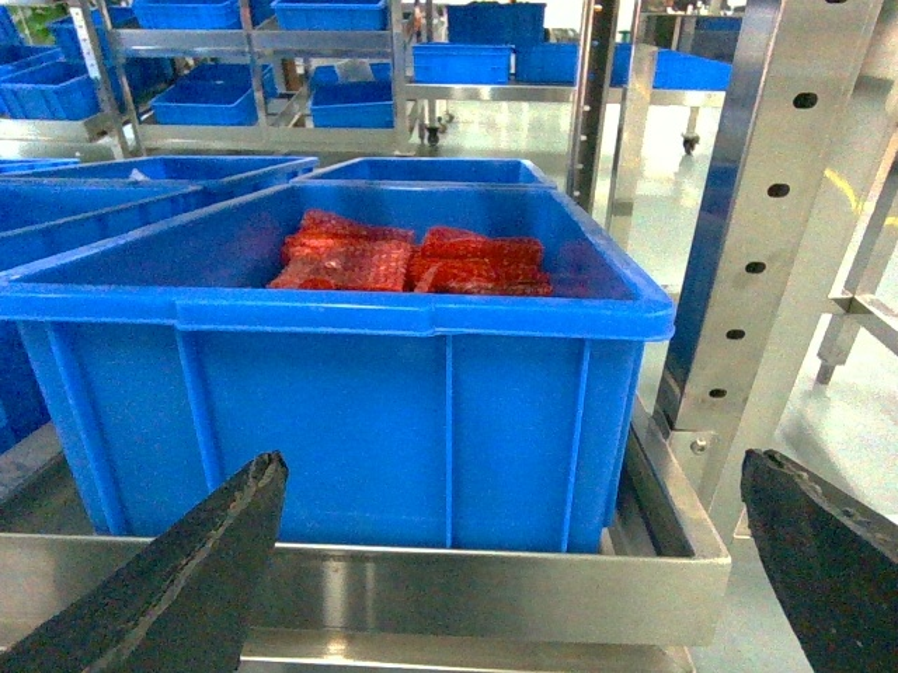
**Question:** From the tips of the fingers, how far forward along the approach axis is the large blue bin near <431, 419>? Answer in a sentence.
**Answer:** The large blue bin near <431, 419> lies ahead of the gripper tips, along the gripper axis, by 6.3 inches.

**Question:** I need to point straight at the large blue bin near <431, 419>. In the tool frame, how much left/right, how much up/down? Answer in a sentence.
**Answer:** To line the gripper up with the large blue bin near <431, 419> in its own frame, it should move 1.0 inches to the left and 4.3 inches down.

